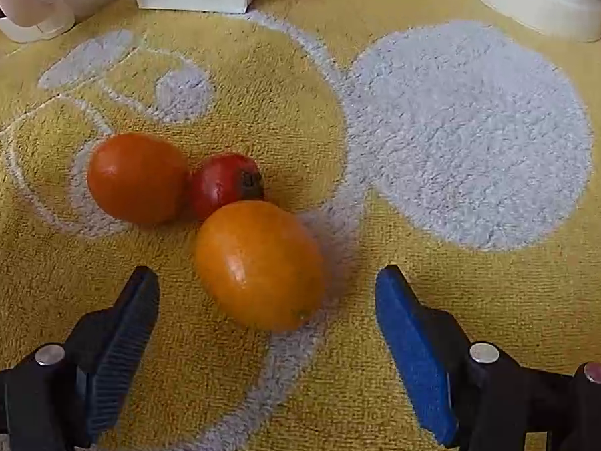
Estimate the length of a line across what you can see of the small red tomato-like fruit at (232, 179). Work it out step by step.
Real size ≈ 2.7 cm
Edges: (189, 195), (258, 170)
Size in pixels = √((258 − 189)² + (195 − 170)²) = 73 px
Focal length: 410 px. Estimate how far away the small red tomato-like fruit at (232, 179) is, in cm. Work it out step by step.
Distance from the camera = focal length × real size / size in pixels = 410 × 2.7 / 73 = 15.2 cm
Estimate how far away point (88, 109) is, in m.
0.21
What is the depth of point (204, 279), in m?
0.13
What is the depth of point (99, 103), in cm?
21.1
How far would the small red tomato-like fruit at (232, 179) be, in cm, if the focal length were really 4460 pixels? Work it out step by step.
Distance from the camera = focal length × real size / size in pixels = 4460 × 2.7 / 73 = 165.0 cm
